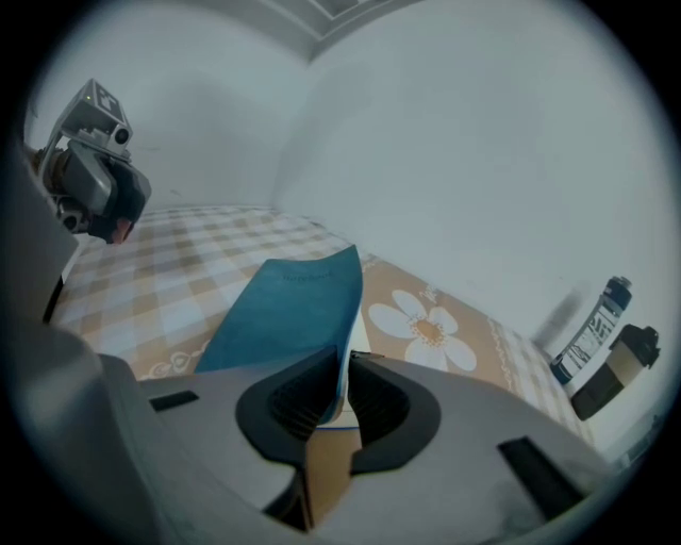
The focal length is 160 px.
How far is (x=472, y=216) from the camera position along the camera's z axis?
29.0 centimetres

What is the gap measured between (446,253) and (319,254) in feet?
0.968

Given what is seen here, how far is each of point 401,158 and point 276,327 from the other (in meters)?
0.446

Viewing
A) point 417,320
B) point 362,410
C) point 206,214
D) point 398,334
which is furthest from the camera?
point 206,214

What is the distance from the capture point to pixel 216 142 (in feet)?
1.243

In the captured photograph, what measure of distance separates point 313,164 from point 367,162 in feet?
0.675

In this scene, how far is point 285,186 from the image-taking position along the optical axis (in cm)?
58.2

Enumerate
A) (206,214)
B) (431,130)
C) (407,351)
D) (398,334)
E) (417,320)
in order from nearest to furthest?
(407,351), (398,334), (417,320), (431,130), (206,214)

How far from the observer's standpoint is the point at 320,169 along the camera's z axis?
1.576 ft

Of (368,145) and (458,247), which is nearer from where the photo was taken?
(458,247)

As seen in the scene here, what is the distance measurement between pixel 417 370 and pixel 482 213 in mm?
383

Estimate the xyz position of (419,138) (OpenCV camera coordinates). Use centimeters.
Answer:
(19.1, -32.0, 30.6)

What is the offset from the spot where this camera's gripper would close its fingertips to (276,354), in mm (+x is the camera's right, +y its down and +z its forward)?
(-50, 21, 17)

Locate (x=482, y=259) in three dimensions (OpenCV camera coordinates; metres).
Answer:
(0.321, -0.023, 0.297)

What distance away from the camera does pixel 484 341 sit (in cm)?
21.3

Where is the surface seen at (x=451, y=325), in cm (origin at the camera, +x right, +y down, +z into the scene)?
(18.7, 9.6, 23.4)

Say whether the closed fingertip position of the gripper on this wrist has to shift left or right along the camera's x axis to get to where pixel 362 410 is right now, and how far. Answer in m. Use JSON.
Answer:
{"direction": "right", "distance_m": 0.019}

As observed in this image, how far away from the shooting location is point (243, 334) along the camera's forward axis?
131mm

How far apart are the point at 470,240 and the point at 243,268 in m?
0.454

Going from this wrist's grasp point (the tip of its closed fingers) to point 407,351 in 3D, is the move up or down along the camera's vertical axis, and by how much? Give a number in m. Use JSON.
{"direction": "down", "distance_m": 0.043}

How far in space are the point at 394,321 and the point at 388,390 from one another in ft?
0.515

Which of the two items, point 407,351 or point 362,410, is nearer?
point 362,410

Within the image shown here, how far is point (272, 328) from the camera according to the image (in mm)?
141

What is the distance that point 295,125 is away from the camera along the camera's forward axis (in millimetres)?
496

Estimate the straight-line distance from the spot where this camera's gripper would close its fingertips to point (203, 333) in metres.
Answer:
0.121

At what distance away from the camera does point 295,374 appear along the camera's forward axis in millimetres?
68

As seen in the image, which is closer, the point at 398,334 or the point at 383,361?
the point at 383,361
